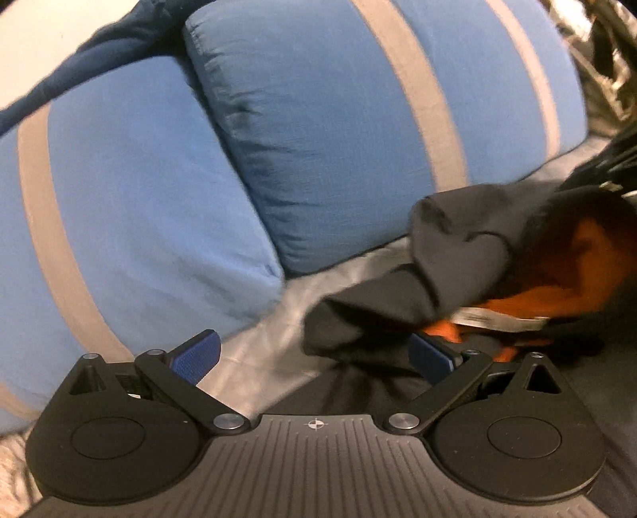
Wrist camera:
Input: If I'm looking through this camera, how far away is the spot at pixel column 109, row 394?
A. 2.9 centimetres
B. 6.0 centimetres
C. 12.5 centimetres
Output: B.
Input: If I'm looking through this camera, how far away is the spot at pixel column 113, row 194?
A. 20.1 centimetres
B. 13.5 centimetres
C. 9.0 centimetres
D. 30.0 centimetres
Output: A.
Input: If I'm looking through this camera, how far away is the spot at pixel column 147, row 219?
A. 13.7 centimetres
B. 21.4 centimetres
Output: B.
Input: If I'm looking through this camera, how far away is the spot at pixel column 115, row 185?
A. 39.6 centimetres
B. 10.2 centimetres
C. 20.1 centimetres
D. 5.2 centimetres
Output: C.
Input: If I'm looking through this camera, how far away is the spot at pixel column 229, row 391?
A. 13.2 centimetres
B. 19.8 centimetres
Output: B.
Input: If I'm looking through this camera, how far away is the spot at pixel column 456, row 360?
A. 9.0 centimetres
B. 13.0 centimetres
Output: A.
Input: how far away is the spot at pixel column 113, row 194 from the spot at pixel column 210, row 126
A. 16.3 centimetres
B. 10.6 centimetres
Output: B.
Input: distance from camera to the spot at pixel column 210, row 126?
A. 13.2 centimetres
B. 23.8 centimetres
Output: B.
